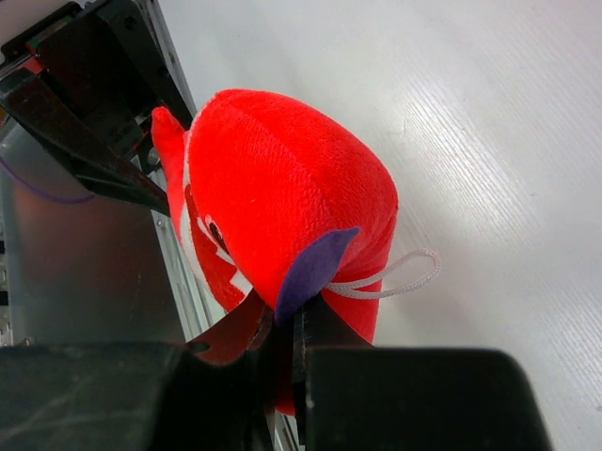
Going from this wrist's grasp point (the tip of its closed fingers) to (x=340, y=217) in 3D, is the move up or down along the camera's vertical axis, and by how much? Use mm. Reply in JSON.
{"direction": "up", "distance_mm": 22}

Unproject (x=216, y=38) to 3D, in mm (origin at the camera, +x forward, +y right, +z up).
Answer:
(543, -127, 279)

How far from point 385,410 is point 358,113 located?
0.40 m

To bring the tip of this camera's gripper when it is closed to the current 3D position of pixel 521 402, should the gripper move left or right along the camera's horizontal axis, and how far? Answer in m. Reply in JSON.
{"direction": "right", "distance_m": 0.023}

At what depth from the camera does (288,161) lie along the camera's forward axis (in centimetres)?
11.7

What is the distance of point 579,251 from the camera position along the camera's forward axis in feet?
0.94

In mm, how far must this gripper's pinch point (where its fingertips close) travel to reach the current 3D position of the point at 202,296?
352

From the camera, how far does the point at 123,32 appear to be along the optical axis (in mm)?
216

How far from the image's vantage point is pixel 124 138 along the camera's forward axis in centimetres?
27.4

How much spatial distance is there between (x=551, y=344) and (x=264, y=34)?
1.563ft

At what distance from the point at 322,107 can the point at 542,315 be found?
30.1 cm

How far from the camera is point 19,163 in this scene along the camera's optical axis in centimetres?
80.0

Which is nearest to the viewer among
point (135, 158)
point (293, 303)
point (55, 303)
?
point (293, 303)

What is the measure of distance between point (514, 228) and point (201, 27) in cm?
52.1

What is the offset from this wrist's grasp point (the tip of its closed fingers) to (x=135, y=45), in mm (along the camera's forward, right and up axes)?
(74, -96, 130)

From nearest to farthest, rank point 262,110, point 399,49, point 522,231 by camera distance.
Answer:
point 262,110
point 522,231
point 399,49

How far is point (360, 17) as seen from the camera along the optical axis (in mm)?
423

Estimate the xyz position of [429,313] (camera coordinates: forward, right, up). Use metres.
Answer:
(0.334, 0.114, -0.077)

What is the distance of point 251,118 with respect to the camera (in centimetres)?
12.9

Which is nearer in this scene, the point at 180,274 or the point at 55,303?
the point at 180,274

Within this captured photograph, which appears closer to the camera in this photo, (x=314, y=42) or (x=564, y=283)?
(x=564, y=283)

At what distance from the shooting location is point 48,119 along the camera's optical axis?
204 mm

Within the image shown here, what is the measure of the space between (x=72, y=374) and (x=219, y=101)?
12.0 centimetres

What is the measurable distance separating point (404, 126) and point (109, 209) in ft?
1.59

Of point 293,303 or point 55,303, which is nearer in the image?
point 293,303

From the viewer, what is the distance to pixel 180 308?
0.49 metres

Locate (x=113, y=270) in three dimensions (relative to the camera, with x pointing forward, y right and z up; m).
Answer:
(0.573, -0.294, -0.065)
